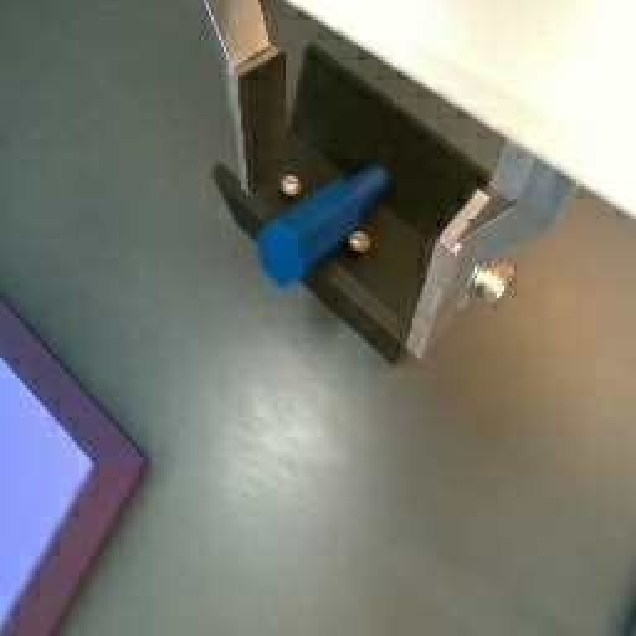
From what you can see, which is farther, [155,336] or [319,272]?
[155,336]

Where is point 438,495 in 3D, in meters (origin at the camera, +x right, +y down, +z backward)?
(0.070, 0.071, -0.211)

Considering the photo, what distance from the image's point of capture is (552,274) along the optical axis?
22.6 centimetres

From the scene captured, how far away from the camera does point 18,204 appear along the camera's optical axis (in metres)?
0.271

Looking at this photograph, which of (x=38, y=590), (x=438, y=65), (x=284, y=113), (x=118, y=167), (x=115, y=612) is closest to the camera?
(x=438, y=65)

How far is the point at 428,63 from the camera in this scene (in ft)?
0.246

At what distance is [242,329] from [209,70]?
14.5 cm

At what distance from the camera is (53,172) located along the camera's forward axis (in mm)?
273

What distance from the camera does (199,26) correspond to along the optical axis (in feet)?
0.929

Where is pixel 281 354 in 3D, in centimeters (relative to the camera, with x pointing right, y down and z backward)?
(-1.7, 1.5, -23.4)

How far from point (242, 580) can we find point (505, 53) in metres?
0.216

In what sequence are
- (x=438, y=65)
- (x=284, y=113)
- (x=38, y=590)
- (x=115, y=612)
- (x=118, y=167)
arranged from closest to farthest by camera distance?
(x=438, y=65) < (x=284, y=113) < (x=38, y=590) < (x=115, y=612) < (x=118, y=167)

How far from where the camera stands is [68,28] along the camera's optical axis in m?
0.295

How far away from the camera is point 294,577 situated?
21.1 cm

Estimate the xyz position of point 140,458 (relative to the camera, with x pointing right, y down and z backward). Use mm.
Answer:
(-98, 59, -222)

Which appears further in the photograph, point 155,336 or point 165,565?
point 155,336

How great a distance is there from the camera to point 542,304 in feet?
0.734

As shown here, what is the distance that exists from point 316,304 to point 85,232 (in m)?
0.163

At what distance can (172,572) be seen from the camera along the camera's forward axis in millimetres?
217

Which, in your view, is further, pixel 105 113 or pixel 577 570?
pixel 105 113

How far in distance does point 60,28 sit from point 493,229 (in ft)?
1.132

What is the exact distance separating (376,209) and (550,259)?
0.344 feet

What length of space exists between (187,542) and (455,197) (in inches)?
8.21
